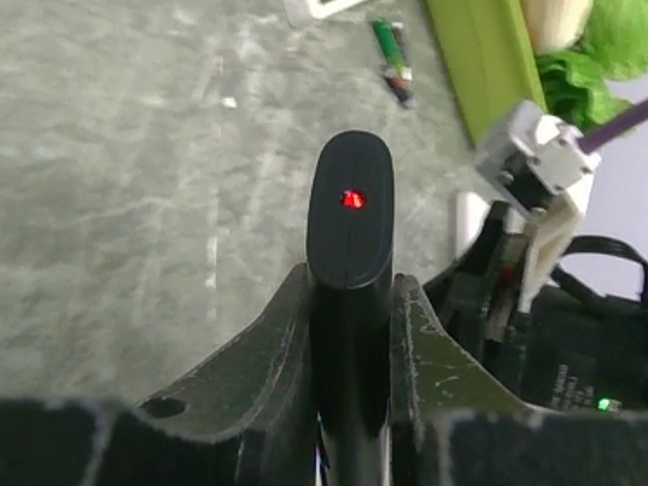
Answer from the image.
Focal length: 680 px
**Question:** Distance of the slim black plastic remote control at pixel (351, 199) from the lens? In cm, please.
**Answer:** The slim black plastic remote control at pixel (351, 199) lies at roughly 12 centimetres from the camera.

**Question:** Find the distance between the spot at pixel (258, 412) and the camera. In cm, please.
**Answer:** In this image, the depth of the spot at pixel (258, 412) is roughly 8 centimetres.

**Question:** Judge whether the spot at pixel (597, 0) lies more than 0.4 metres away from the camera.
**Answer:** Yep.

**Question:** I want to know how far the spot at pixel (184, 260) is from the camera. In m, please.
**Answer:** The estimated depth of the spot at pixel (184, 260) from the camera is 0.29 metres.

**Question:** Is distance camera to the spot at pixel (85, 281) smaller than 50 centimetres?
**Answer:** Yep.

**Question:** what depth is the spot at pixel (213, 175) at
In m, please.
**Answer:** The camera is separated from the spot at pixel (213, 175) by 0.31 metres.

